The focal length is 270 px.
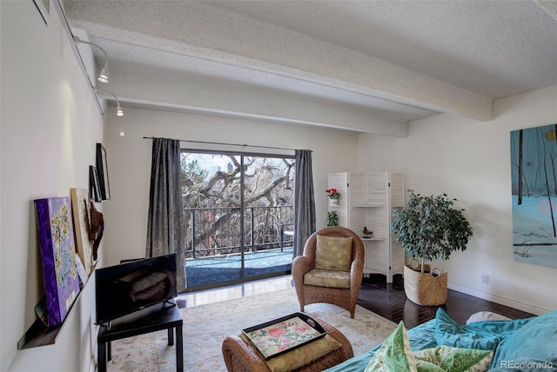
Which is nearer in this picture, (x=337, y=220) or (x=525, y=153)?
(x=525, y=153)

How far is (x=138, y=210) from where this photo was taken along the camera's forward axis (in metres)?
3.77

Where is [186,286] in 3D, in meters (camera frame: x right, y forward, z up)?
(-1.33, 3.97, -1.46)

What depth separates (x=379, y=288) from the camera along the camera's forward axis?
4.11 metres

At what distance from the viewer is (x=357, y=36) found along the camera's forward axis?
2121 mm

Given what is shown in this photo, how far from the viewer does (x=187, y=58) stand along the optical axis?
2.44 metres

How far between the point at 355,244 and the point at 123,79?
10.4ft

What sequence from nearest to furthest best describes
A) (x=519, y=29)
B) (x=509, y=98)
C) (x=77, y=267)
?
(x=77, y=267) → (x=519, y=29) → (x=509, y=98)

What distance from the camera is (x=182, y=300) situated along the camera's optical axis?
12.0 feet

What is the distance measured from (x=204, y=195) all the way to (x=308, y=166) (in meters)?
1.85

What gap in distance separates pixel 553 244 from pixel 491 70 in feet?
6.67

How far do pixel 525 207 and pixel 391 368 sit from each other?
3387mm

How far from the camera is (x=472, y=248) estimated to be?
12.4ft

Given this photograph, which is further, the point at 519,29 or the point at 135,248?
the point at 135,248

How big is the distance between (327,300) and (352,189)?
2051 mm

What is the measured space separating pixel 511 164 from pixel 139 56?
4.27 metres

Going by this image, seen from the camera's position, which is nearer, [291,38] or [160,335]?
[291,38]

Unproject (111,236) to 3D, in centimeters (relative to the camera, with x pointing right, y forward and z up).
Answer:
(-220, 361, -67)

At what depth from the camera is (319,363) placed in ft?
5.63

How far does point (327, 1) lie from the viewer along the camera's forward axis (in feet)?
5.60

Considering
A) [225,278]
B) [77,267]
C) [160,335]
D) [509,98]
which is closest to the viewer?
[77,267]

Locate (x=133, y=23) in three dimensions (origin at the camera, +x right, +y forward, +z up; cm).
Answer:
(-86, 163, 97)

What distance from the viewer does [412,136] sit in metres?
4.59
